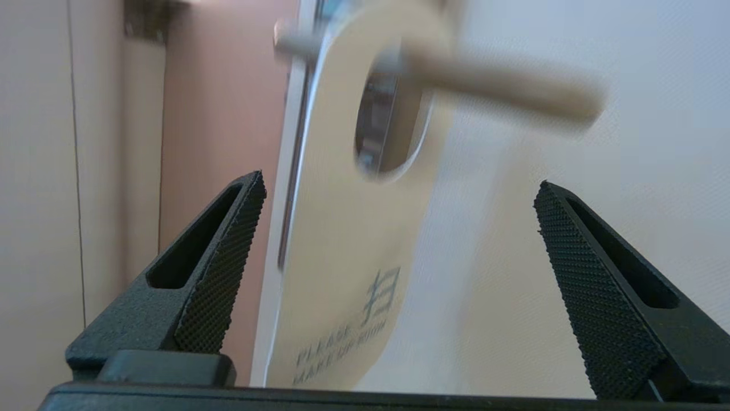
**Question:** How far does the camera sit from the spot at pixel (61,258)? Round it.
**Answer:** 18in

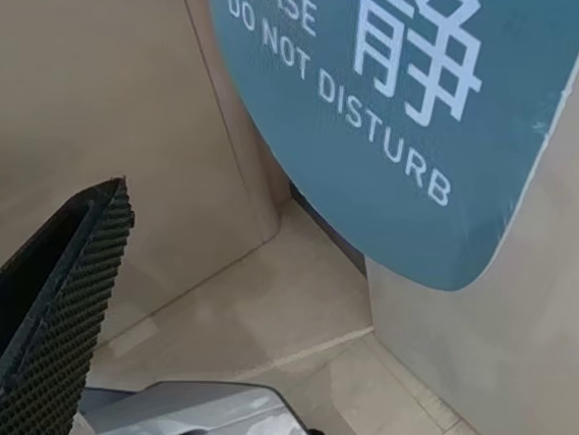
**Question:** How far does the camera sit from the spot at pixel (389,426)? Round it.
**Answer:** 35in

